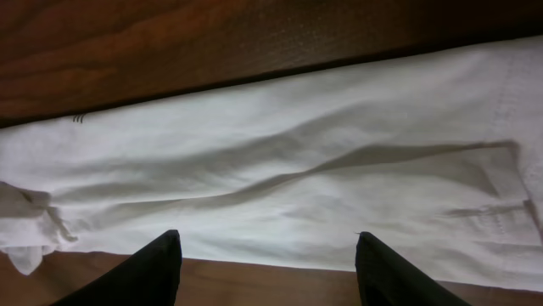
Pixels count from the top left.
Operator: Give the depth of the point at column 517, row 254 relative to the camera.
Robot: About 17.2 cm
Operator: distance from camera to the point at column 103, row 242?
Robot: About 31.8 cm
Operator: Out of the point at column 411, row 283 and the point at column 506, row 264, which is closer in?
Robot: The point at column 411, row 283
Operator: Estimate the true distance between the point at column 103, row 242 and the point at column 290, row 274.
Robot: About 22.1 cm
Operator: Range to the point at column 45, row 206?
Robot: About 30.6 cm
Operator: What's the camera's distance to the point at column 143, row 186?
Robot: About 24.1 cm
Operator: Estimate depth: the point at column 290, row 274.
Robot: About 26.1 cm
